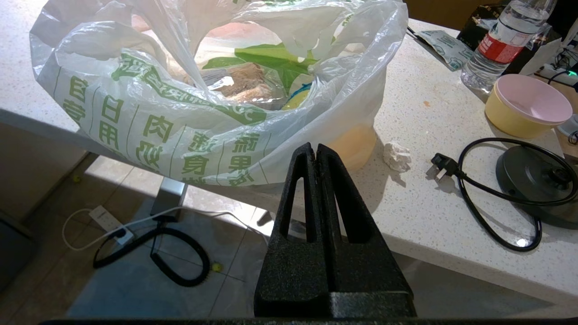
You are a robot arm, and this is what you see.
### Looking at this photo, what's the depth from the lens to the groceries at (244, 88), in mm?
448 mm

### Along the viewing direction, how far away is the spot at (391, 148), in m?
0.428 m

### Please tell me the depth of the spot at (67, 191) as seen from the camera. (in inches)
50.5 in

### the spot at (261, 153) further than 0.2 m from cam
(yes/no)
Yes

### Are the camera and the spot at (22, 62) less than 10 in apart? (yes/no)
No

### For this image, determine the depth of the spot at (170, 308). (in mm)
1003 mm

